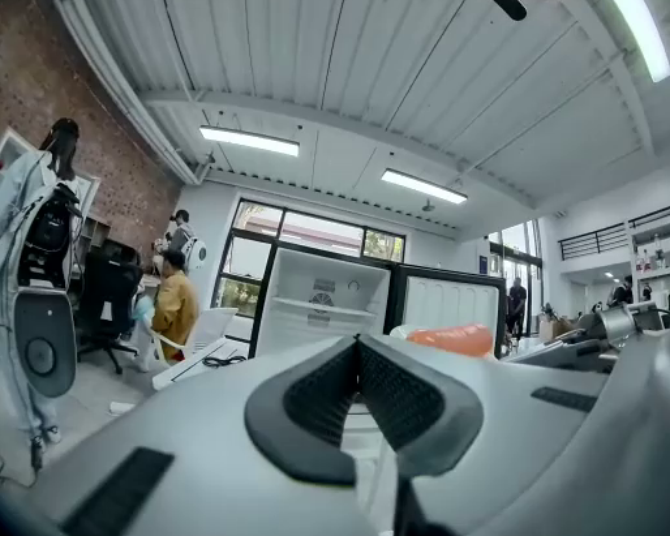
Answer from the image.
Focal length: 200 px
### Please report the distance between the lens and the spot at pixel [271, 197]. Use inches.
143.7 inches

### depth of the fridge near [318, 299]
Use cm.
81.8 centimetres

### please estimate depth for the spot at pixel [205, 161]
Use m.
2.985 metres

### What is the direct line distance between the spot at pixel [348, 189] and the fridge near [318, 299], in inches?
115.7 inches

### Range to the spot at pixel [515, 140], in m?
1.350 metres

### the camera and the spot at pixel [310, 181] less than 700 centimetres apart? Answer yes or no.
Yes

